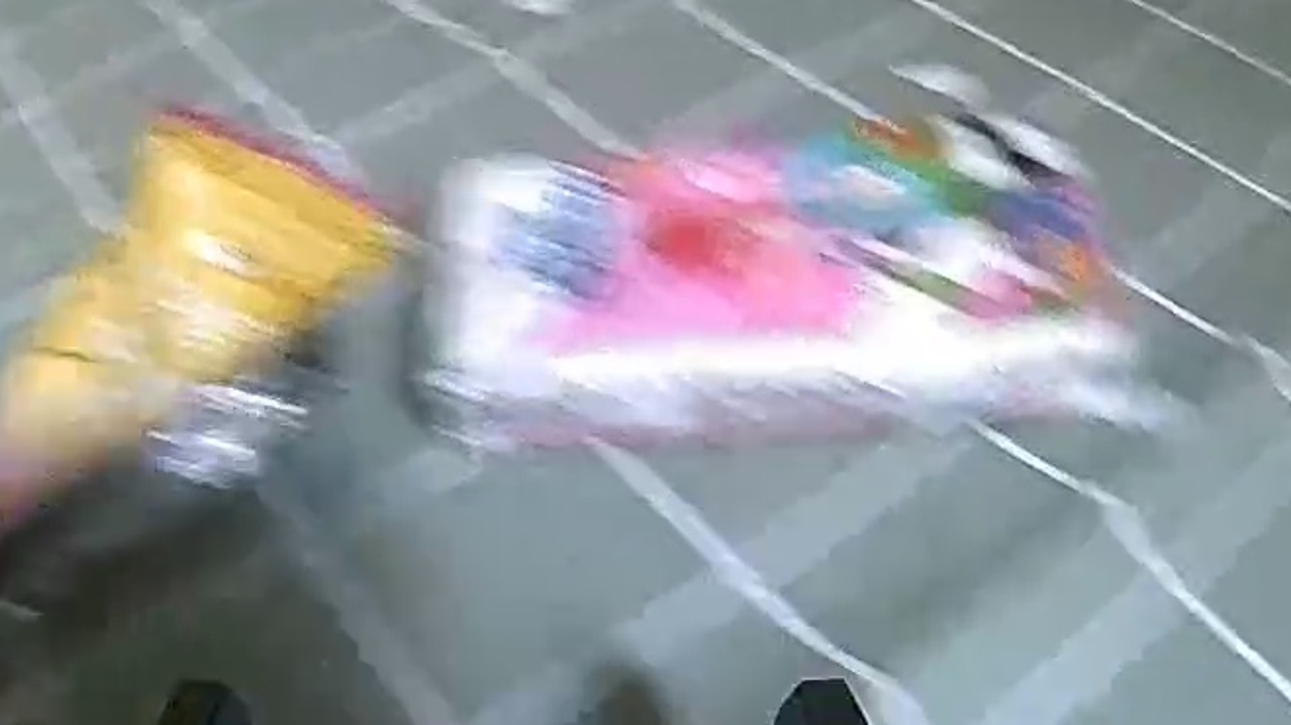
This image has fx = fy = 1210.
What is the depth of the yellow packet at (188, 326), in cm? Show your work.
Physical span ≈ 5.5 cm
Opposite edges: (116, 447), (291, 157)
Apparent span = √((291 − 116)² + (447 − 157)²) = 339 px
Depth = focal length × physical span / apparent span = 1210 × 5.5 / 339 = 19.6 cm
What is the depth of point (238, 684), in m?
0.174
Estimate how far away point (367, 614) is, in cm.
18.0
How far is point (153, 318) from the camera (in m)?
0.181
